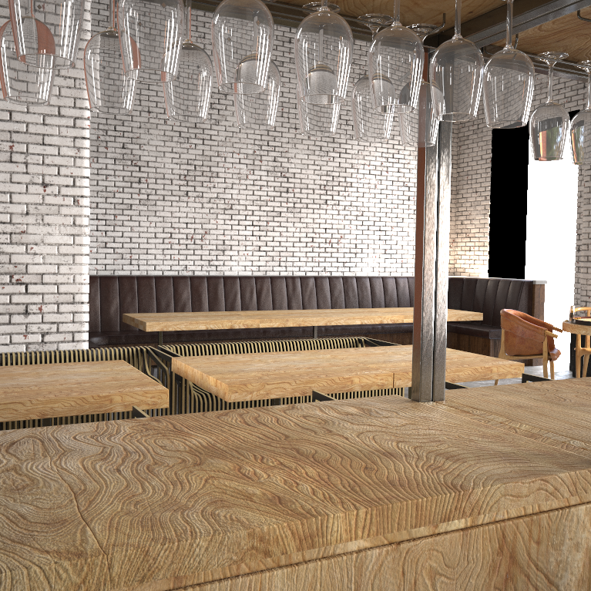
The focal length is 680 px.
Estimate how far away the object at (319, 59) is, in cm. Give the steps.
Opposite edges: (324, 0), (323, 135)
Physical size ≈ 29.5 cm
Size in pixels = √((324 - 323)² + (135 - 0)²) = 135 px
Distance = focal length · physical size / size in pixels = 680 · 29.5 / 135 = 148.6 cm
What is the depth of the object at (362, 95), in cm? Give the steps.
Opposite edges: (373, 13), (372, 141)
Physical size ≈ 28.8 cm
Size in pixels = √((373 - 372)² + (141 - 13)²) = 128 px
Distance = focal length · physical size / size in pixels = 680 · 28.8 / 128 = 153.0 cm
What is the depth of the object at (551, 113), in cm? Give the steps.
Opposite edges: (550, 52), (549, 160)
Physical size ≈ 28.4 cm
Size in pixels = √((550 - 549)² + (160 - 52)²) = 108 px
Distance = focal length · physical size / size in pixels = 680 · 28.4 / 108 = 178.8 cm
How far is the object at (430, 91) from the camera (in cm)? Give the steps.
Opposite edges: (425, 23), (415, 147)
Physical size ≈ 29.1 cm
Size in pixels = √((425 - 415)² + (147 - 23)²) = 124 px
Distance = focal length · physical size / size in pixels = 680 · 29.1 / 124 = 159.6 cm
